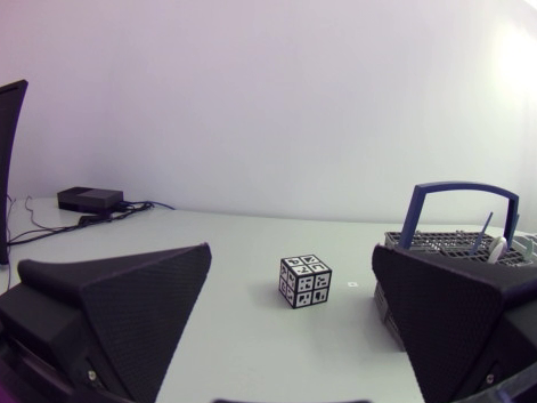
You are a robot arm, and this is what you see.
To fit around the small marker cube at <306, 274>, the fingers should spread 7.9 centimetres.
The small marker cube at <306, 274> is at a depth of 35.8 centimetres.
